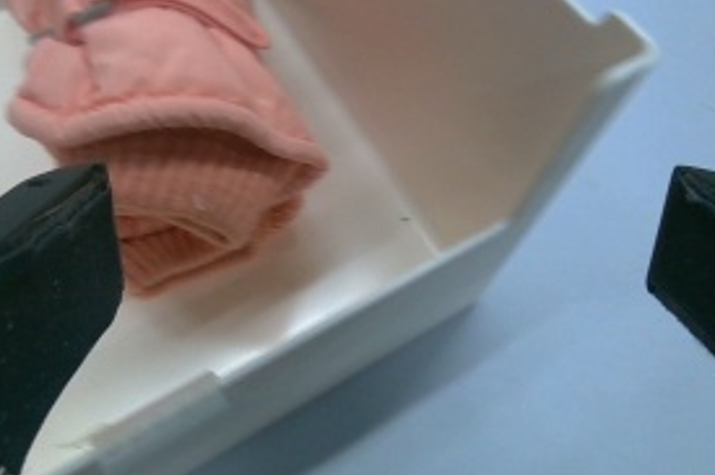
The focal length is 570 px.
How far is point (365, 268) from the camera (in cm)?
24.1
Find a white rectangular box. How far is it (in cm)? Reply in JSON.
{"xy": [523, 133], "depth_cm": 17.4}
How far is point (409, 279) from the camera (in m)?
0.148
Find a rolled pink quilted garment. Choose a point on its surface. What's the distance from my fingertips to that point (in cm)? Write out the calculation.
Where the fingertips would meet: at (373, 175), depth: about 10.8 cm
Rolled pink quilted garment: at (154, 133), depth: about 15.5 cm
Ahead = object depth - fingertip depth = 15.5 - 10.8 = 4.7 cm
Right of the fingertips: about -5.8 cm
Down from the fingertips: about -1.4 cm
Total distance = sqrt(ahead^2 + right^2 + down^2) = sqrt(4.7^2 + (-5.8)^2 + (-1.4)^2) = 7.6 cm
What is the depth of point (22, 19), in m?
0.187
